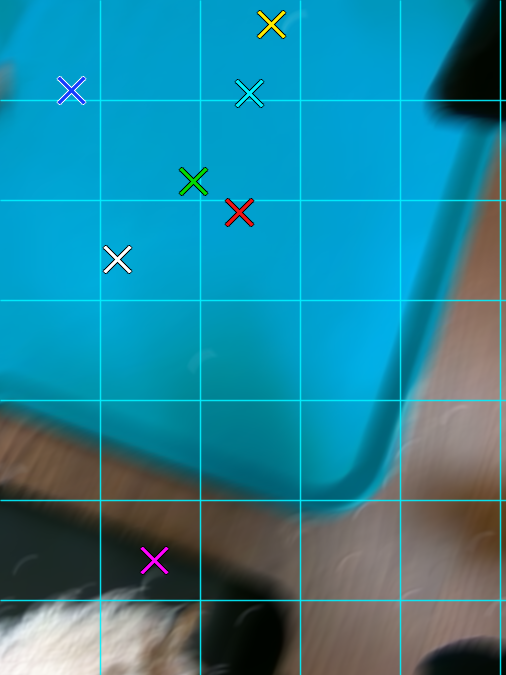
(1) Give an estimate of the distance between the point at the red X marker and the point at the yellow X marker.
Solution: About 12.3 cm.
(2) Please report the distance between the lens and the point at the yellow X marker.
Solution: About 35.4 cm.
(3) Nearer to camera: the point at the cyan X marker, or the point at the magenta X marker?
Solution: The point at the magenta X marker.
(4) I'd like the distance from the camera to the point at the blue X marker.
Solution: About 31.6 cm.
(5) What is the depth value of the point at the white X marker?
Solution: About 30.9 cm.
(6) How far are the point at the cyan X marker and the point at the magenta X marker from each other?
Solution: About 27.8 cm.
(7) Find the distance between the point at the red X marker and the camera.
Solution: About 33.2 cm.
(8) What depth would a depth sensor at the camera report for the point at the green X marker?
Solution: About 32.7 cm.
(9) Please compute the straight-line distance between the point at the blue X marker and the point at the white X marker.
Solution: About 9.7 cm.
